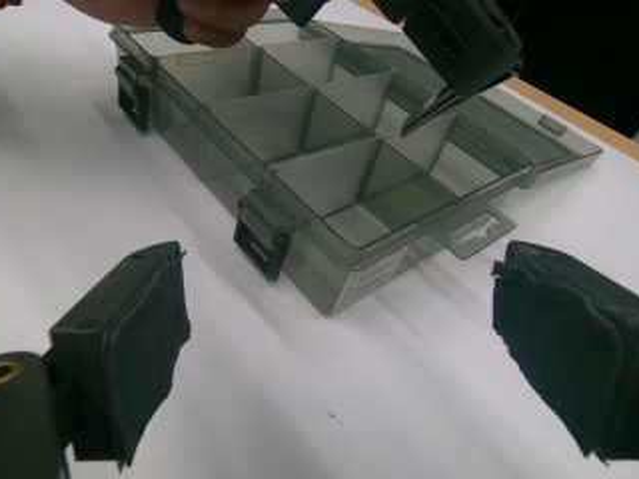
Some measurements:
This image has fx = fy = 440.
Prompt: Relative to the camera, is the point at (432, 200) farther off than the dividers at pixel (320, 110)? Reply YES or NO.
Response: NO.

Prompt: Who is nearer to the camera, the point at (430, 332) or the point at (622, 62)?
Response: The point at (430, 332).

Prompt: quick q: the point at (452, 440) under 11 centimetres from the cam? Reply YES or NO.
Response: NO.

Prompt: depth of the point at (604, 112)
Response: About 147.4 centimetres.

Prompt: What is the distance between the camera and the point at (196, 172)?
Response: About 21.5 centimetres.

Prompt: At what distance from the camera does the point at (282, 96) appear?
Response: About 21.2 centimetres.

